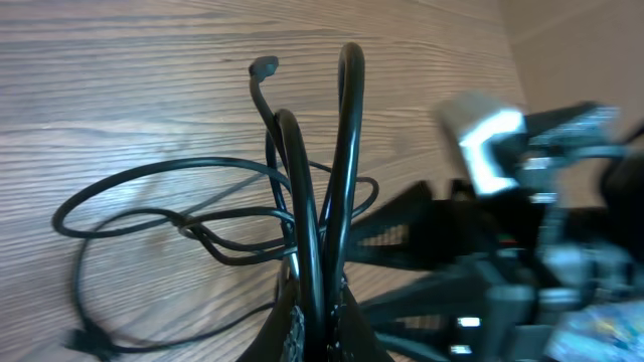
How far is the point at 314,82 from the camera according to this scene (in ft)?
1.39

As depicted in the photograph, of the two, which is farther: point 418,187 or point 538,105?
point 538,105

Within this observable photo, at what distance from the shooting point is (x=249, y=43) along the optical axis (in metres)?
0.38

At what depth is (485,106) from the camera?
146 millimetres

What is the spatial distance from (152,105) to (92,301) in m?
0.17

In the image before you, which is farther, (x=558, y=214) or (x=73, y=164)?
(x=73, y=164)

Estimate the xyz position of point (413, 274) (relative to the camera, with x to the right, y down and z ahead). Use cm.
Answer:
(12.7, 13.0, 46.1)

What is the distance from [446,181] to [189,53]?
428 millimetres

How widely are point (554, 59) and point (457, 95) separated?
13.01 inches

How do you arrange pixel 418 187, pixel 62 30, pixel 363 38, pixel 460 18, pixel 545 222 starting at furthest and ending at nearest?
1. pixel 460 18
2. pixel 363 38
3. pixel 62 30
4. pixel 418 187
5. pixel 545 222

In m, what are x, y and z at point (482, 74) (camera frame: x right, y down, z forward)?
(0.343, -0.230, 0.701)

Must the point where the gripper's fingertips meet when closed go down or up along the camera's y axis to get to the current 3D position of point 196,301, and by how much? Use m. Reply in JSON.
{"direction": "down", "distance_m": 0.075}

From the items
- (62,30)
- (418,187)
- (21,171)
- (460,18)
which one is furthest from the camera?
(460,18)

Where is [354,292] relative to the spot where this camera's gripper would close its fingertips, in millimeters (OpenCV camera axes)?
(39, 101, 303)

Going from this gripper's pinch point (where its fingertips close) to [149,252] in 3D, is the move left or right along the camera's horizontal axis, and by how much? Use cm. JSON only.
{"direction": "left", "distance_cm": 14.9}

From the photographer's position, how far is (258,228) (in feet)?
1.12

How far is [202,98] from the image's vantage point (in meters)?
0.33

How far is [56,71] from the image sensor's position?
0.27m

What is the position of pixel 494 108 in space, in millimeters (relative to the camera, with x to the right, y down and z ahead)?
(74, -32, 141)

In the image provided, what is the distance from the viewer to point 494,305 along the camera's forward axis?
137mm

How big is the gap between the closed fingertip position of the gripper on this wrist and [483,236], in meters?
0.11

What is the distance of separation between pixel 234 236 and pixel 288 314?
0.881 feet

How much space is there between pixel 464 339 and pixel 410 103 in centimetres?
43.6

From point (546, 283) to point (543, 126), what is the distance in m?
0.07

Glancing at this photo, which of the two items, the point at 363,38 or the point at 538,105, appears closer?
the point at 363,38

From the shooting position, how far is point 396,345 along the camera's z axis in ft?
0.53

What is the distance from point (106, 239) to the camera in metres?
0.26
